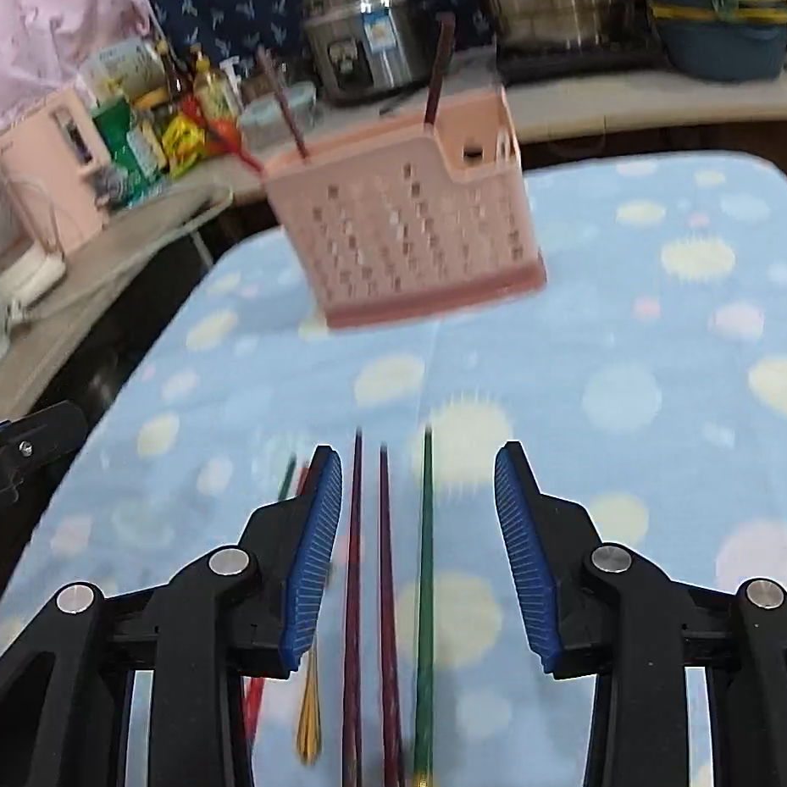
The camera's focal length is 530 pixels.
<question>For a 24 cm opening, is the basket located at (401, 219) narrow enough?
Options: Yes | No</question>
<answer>Yes</answer>
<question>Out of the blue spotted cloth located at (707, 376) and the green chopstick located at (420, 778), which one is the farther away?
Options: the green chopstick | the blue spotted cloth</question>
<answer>the blue spotted cloth</answer>
